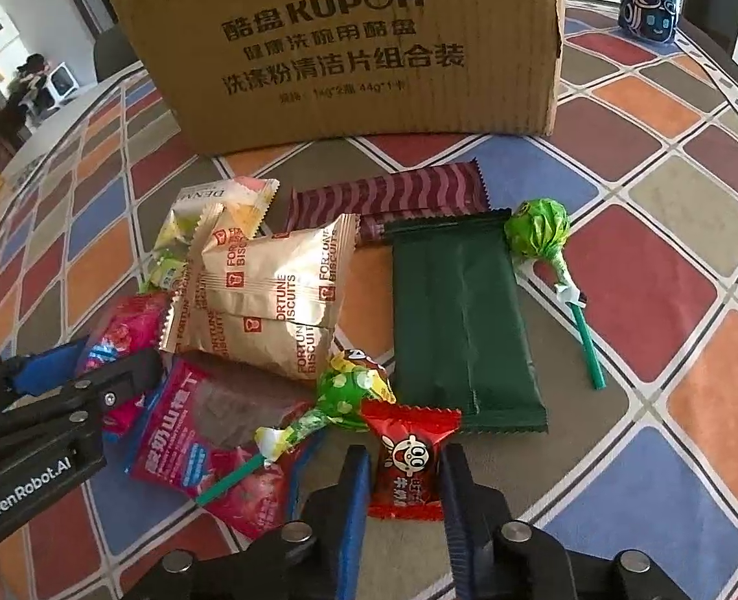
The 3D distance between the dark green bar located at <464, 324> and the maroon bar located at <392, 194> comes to 7.5 cm.
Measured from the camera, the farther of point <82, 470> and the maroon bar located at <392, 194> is the maroon bar located at <392, 194>.
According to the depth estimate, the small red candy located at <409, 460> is 10.6 cm from the camera.
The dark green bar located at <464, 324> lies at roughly 13.4 cm from the camera.
